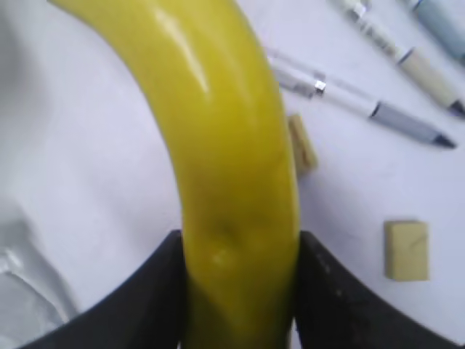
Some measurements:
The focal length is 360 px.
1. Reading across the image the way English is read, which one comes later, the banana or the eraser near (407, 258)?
the eraser
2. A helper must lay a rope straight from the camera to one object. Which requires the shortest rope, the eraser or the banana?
the banana
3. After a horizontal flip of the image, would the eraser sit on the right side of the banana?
no
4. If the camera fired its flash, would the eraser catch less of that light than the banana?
yes
